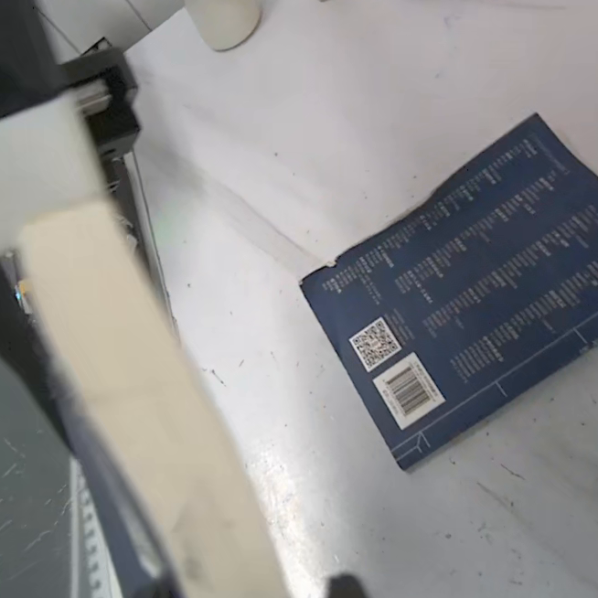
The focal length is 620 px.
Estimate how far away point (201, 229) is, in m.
0.512
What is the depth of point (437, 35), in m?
0.485
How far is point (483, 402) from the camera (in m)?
0.339
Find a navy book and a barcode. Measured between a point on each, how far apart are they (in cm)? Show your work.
Navy book: pixel (526, 263), depth ~ 35.8 cm
Barcode: pixel (374, 343), depth ~ 38.4 cm
Difference in the image plane ~ 9.6 cm
Depth difference = 38.4 - 35.8 = 2.6 cm
Distance = sqrt(difference in the image plane**2 + depth difference**2) = sqrt(9.6**2 + 2.6**2) = 9.9 cm
